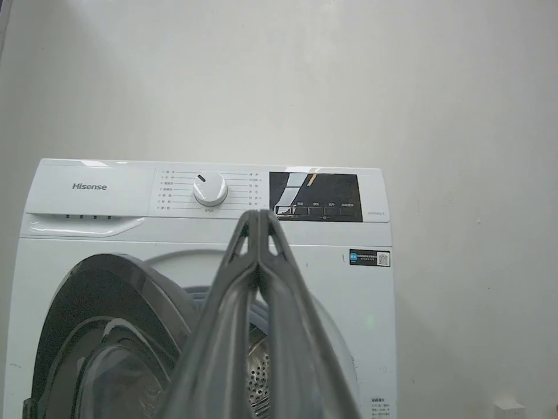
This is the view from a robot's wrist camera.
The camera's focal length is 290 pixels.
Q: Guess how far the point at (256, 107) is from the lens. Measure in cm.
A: 101.3 centimetres.
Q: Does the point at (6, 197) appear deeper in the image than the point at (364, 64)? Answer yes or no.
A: No.
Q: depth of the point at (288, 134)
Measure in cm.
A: 101.8 centimetres.
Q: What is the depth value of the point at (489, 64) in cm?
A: 107.1 centimetres.
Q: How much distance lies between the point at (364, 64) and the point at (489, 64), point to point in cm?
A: 48.4 centimetres.
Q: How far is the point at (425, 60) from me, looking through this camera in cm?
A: 108.2 centimetres.
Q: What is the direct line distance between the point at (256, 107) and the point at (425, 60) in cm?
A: 68.1 centimetres.
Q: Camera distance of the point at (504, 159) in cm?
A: 107.9 centimetres.
